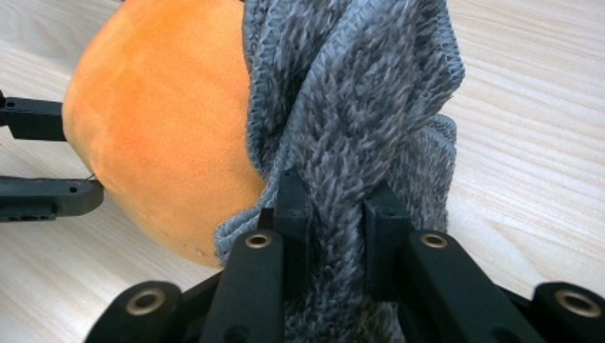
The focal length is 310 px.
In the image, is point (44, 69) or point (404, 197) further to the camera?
point (44, 69)

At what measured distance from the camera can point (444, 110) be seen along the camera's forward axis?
0.220m

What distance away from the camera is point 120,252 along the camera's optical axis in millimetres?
196

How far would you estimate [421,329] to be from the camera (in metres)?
0.062

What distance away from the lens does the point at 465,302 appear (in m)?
0.052

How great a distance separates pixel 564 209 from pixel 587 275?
38 mm

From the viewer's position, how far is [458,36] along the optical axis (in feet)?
0.809

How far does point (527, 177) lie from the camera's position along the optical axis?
0.195m

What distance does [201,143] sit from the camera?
113 mm

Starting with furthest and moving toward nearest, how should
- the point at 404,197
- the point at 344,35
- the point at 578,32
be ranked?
the point at 578,32
the point at 404,197
the point at 344,35

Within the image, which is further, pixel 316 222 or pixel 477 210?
pixel 477 210

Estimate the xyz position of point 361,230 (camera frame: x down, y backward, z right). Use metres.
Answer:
(0.015, -0.080, 0.015)

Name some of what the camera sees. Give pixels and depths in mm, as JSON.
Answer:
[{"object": "grey knit", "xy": [357, 107], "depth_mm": 77}]

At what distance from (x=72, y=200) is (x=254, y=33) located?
0.118 m

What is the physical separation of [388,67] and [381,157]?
0.88 inches

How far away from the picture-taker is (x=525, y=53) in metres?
0.235

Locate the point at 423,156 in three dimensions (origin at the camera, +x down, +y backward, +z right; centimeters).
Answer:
(-0.5, -11.4, 4.5)

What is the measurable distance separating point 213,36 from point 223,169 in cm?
4.7
